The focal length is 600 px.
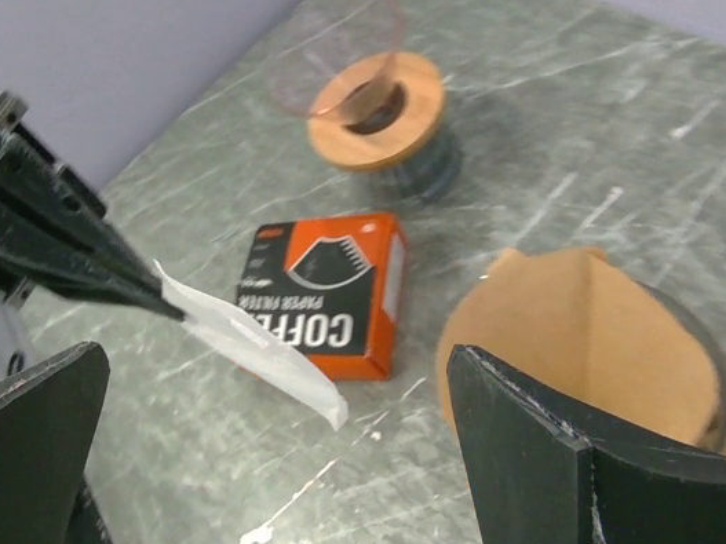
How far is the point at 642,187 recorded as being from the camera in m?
0.518

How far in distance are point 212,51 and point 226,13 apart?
2.05 inches

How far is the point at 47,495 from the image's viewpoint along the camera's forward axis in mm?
109

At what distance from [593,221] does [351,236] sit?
0.657 ft

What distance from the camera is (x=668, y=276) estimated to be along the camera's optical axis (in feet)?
1.566

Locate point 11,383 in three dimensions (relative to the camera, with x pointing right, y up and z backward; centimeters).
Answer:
(-6.6, -2.1, -10.6)

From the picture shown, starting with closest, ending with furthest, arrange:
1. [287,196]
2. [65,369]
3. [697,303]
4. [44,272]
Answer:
[65,369] < [44,272] < [697,303] < [287,196]

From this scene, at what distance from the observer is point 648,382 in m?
0.244

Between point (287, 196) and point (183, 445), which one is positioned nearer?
point (183, 445)

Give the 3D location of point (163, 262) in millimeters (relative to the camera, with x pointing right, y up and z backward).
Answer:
(-232, 11, -672)

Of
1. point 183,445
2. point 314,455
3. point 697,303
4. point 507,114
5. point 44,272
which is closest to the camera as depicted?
point 44,272

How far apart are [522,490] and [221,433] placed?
48.2 centimetres

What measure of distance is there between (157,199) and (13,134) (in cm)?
49.3

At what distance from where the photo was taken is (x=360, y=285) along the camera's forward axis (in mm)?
498

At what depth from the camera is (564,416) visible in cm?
9.8

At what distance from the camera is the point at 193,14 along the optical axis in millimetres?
742

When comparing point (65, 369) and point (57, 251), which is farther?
point (57, 251)

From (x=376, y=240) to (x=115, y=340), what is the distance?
333 millimetres

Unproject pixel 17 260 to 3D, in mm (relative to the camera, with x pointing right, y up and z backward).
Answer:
(-159, 5, -260)

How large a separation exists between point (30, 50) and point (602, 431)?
741mm

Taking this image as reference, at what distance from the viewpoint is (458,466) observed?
0.464m

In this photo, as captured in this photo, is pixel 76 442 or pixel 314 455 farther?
pixel 314 455

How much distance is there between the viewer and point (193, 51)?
2.529 feet
